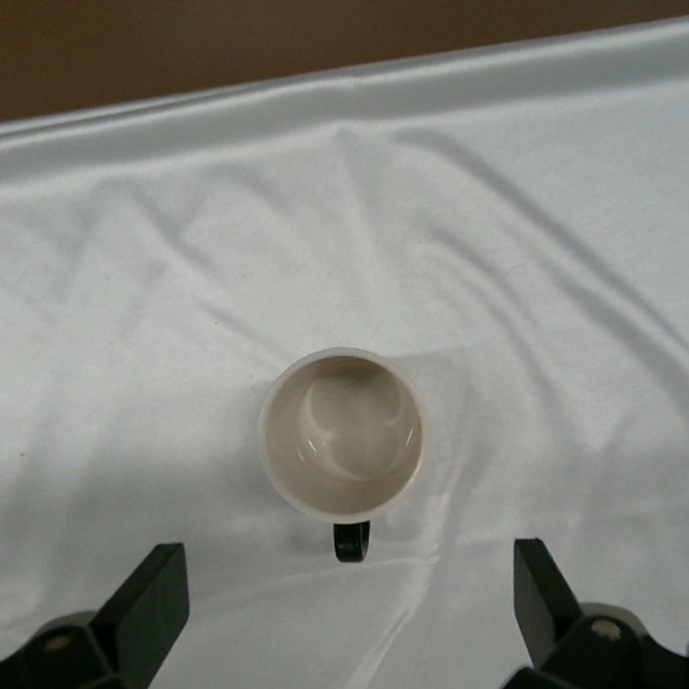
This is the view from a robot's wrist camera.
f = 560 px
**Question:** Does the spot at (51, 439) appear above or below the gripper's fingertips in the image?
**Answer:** In the image, the spot at (51, 439) is above the gripper's fingertips.

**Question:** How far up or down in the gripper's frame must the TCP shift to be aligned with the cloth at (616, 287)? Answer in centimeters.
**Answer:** Move the gripper 7.5 centimeters up.

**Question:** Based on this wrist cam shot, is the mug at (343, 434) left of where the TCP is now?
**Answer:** yes

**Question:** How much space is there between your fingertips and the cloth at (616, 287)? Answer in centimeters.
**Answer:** Around 28.9 centimeters, I'd say.

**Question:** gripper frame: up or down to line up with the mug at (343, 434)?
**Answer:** It's down.

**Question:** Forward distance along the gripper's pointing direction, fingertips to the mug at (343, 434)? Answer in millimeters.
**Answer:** The mug at (343, 434) is 218 millimeters ahead.

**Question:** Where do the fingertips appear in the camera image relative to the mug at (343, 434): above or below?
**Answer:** The fingertips appear below the mug at (343, 434) in the camera image.

